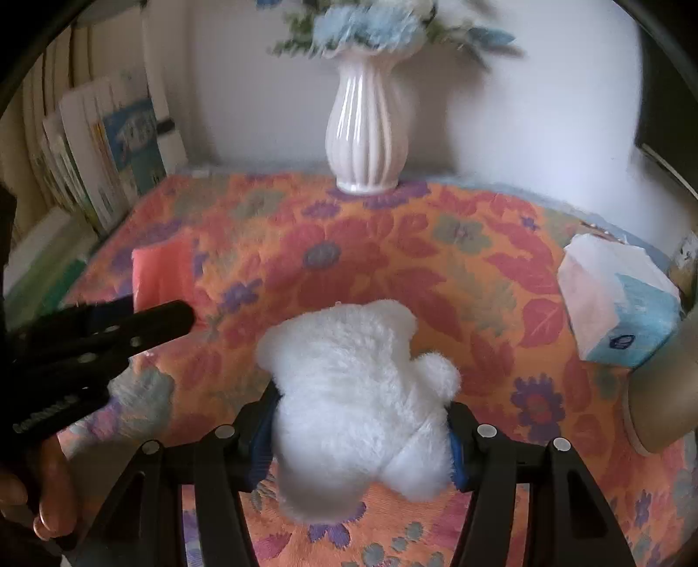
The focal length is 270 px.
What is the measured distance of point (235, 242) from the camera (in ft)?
0.76

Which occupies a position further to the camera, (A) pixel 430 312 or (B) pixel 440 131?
(B) pixel 440 131

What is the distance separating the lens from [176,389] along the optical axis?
0.14 m

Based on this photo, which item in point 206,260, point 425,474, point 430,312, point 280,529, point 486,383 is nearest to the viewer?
point 425,474

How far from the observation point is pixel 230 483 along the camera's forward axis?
53 mm

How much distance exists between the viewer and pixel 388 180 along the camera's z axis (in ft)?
0.89

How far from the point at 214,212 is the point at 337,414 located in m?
0.30

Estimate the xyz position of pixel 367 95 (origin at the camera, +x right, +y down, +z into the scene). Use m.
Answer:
(0.015, -0.208, 0.201)

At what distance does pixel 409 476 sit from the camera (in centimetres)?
6.8

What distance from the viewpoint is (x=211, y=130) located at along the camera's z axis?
1.183ft

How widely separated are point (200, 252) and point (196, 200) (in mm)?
145

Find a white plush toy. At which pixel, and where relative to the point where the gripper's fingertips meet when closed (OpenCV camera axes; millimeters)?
[358, 393], offset (1, -12, -51)

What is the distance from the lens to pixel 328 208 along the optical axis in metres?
0.26

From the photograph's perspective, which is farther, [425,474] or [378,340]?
[378,340]

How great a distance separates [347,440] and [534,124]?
1.408 feet

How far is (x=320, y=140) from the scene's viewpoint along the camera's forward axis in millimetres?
356

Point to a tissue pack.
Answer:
(620,301)

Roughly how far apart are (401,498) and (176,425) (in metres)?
0.13

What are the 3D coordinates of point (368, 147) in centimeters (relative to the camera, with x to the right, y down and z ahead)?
(1.6, -16.1, 23.2)
